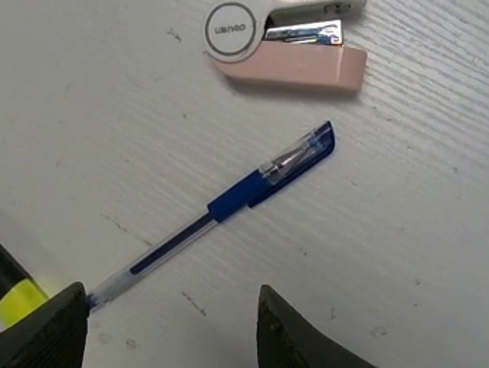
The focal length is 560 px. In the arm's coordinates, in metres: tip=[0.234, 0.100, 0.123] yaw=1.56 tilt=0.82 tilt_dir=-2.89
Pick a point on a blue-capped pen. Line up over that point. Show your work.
Blue-capped pen: pixel (270, 177)
Spot straight below the gripper: (246, 247)
Error right in the picture ~ 0.012 m
Error up in the picture ~ 0.032 m
Picture right, in the arm's axes = (cos(yaw), sin(yaw)) = (cos(1.56), sin(1.56)) = (0.011, 1.000)
Picture up, in the arm's axes = (-sin(yaw), cos(yaw)) = (-1.000, 0.011)
Move = error right * picture right + error up * picture up = 0.012 * (0.011, 1.000) + 0.032 * (-1.000, 0.011) = (-0.032, 0.012) m
New position = tip + move = (0.234, 0.100) + (-0.032, 0.012) = (0.202, 0.112) m
Distance to move = sqrt((-0.032)**2 + 0.012**2) = 0.034 m
Lined up before moving (within 0.02 m)? 0.034 >= 0.02, so no
